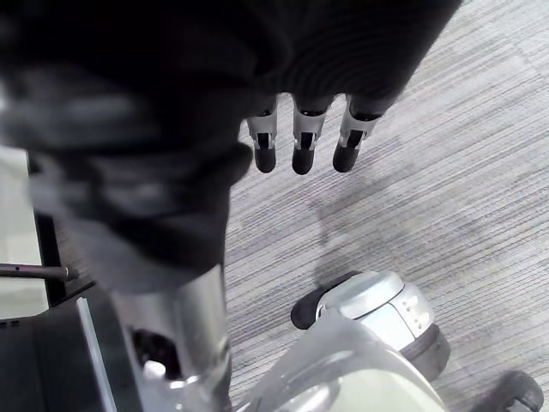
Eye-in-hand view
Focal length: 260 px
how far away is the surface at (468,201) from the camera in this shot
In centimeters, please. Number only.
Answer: 54.6
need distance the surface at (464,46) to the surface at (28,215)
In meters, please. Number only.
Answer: 1.244
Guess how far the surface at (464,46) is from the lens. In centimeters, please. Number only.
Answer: 60.0
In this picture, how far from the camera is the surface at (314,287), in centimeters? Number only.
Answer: 60.3
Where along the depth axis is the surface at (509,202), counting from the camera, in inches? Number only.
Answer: 20.6
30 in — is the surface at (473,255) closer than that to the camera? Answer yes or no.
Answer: Yes.
